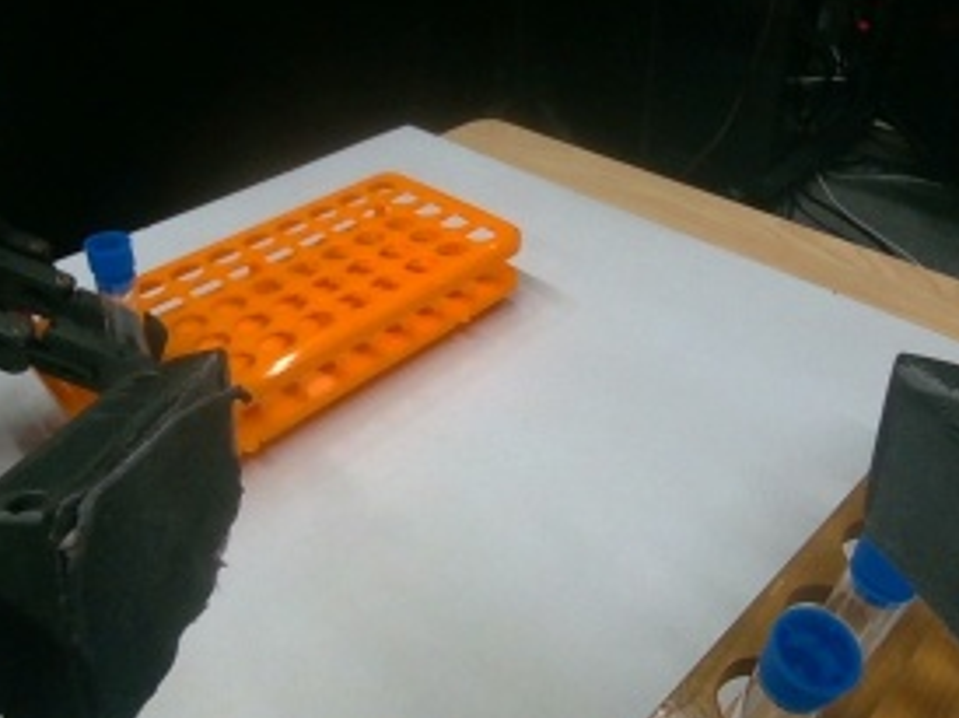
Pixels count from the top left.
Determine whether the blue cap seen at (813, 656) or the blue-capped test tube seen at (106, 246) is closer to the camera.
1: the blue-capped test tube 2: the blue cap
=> 2
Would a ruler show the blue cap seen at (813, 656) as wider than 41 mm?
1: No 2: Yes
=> 1
